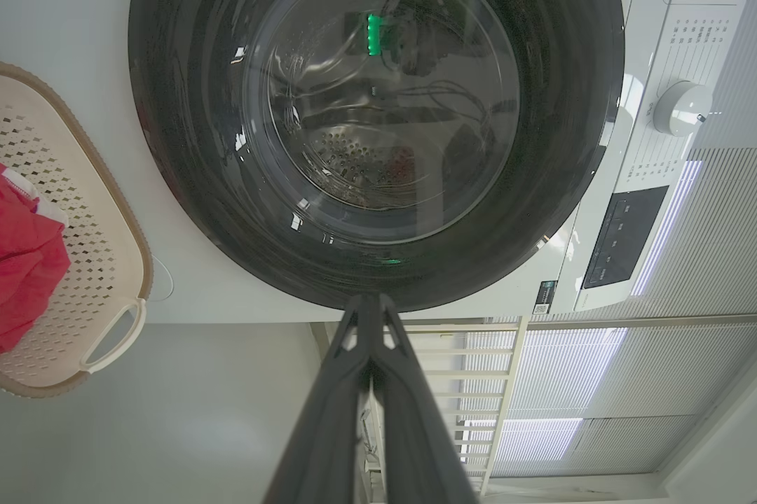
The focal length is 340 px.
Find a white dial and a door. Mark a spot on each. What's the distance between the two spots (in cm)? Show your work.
White dial: pixel (681, 107), depth ≈ 35.3 cm
Door: pixel (563, 141), depth ≈ 34.6 cm
Offset in the image plane ≈ 14.3 cm
Depth offset = 35.3 − 34.6 = 0.7 cm
Total distance = √(offset in the image plane² + depth offset²) = √(14.3² + 0.7²) = 14.3 cm
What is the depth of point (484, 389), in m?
2.163
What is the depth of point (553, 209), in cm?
38.2
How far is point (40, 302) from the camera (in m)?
0.338
